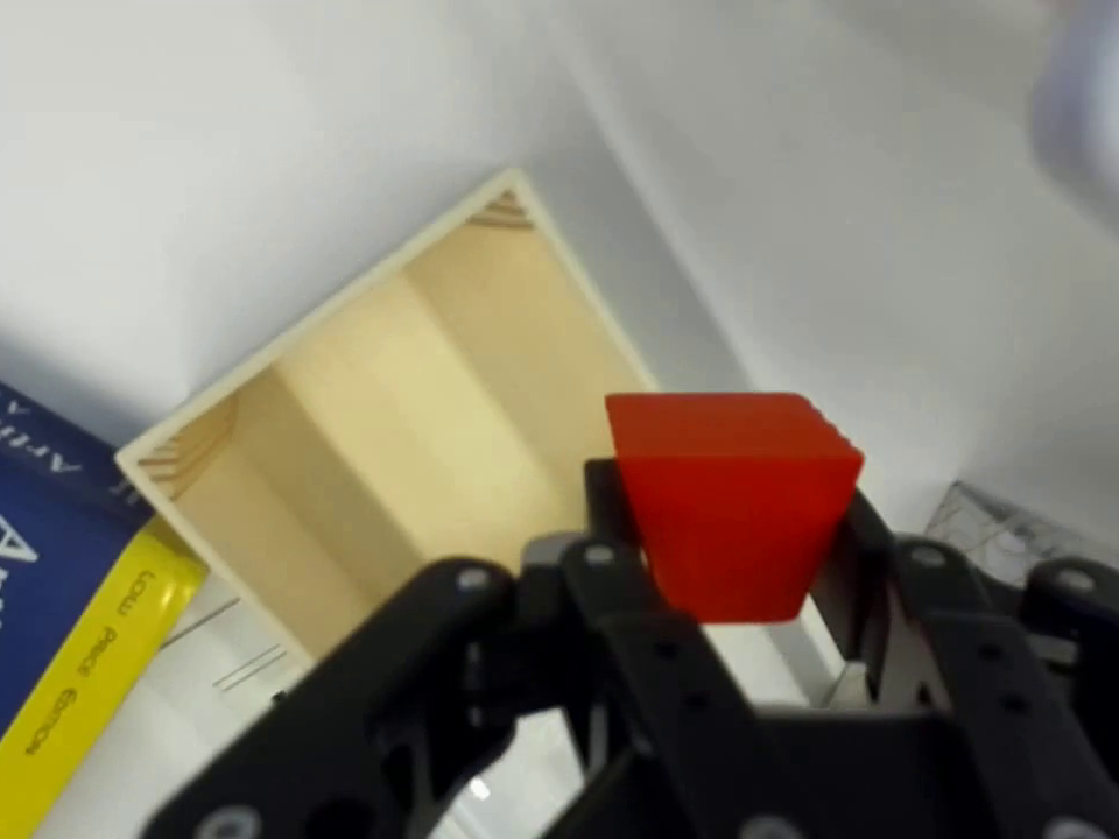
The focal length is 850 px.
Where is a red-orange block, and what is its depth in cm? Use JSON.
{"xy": [737, 462], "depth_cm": 14.7}
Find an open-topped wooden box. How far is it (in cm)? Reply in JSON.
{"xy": [379, 452], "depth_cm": 29.7}
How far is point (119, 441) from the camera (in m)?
0.289
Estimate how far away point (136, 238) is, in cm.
27.0
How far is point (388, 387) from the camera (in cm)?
29.1
